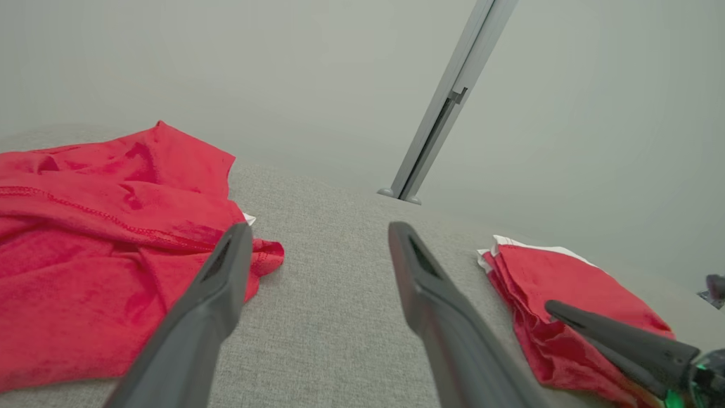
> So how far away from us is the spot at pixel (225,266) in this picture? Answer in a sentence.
I'd say 8.4 cm.
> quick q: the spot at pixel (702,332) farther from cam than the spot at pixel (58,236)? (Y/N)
Y.
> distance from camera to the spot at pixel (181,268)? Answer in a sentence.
It's 19.1 cm away.
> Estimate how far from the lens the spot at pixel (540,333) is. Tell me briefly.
27.4 cm.
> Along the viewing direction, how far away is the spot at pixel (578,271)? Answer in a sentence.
I'd estimate 35.6 cm.
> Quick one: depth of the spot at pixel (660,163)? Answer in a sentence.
It's about 84.2 cm away.
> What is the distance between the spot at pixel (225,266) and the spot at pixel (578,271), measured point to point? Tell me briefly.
Around 37.0 cm, point to point.
